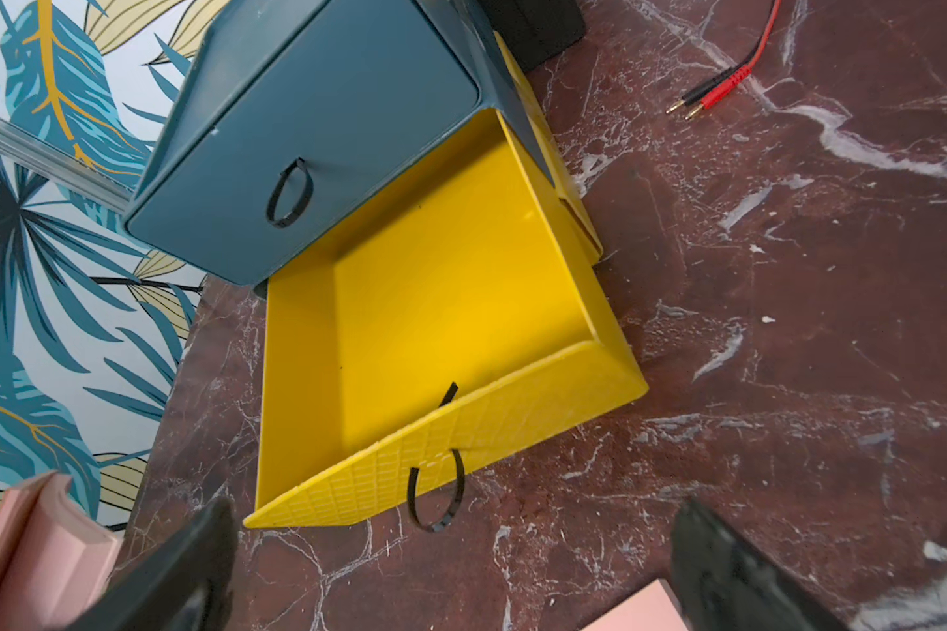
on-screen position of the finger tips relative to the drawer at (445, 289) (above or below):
below
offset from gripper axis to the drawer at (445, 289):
left: 0.5 centimetres / down: 4.7 centimetres
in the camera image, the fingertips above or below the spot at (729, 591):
above
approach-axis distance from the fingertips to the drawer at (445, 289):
18.0 centimetres
